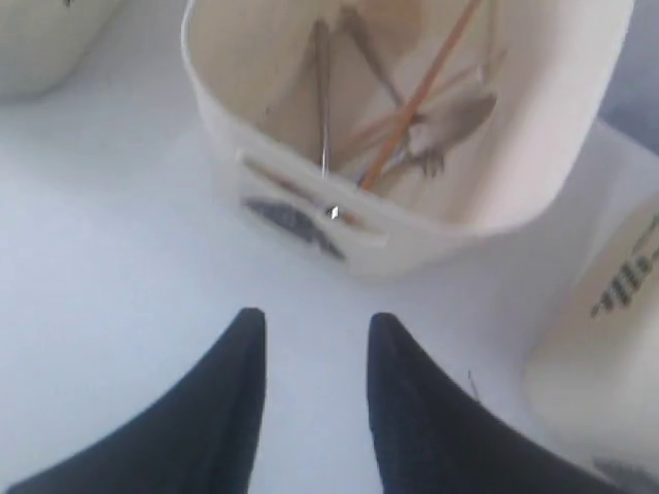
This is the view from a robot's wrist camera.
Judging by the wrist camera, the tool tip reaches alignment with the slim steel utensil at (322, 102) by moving up.
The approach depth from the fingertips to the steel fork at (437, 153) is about 267 millimeters.
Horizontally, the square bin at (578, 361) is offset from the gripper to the right.
